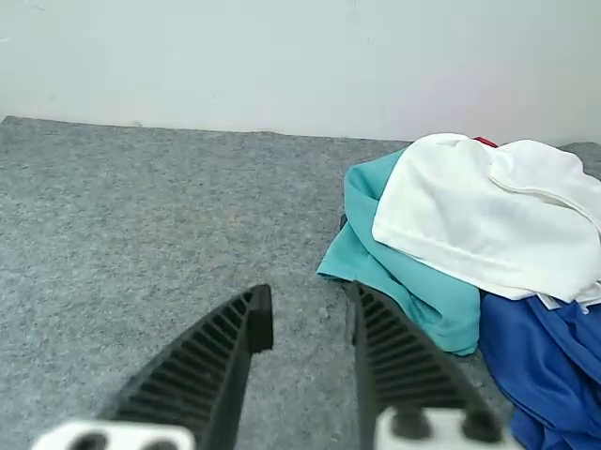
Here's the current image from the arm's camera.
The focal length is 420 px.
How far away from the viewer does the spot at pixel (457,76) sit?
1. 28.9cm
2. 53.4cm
2
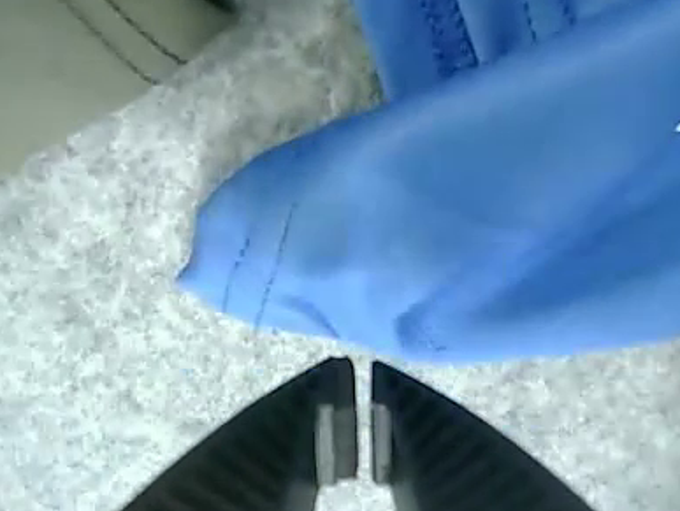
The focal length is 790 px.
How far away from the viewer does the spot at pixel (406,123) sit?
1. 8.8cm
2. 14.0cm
2
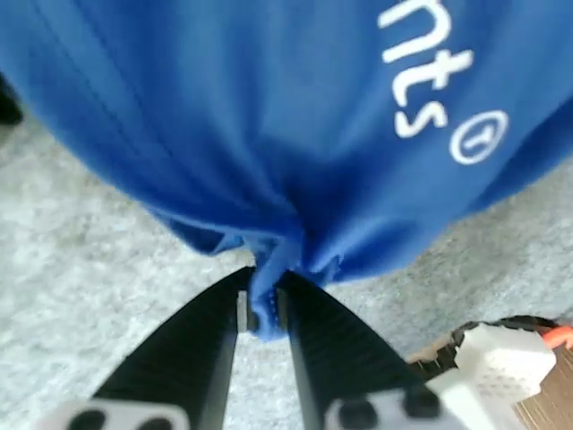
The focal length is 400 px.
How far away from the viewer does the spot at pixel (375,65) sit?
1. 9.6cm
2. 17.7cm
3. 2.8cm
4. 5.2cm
1
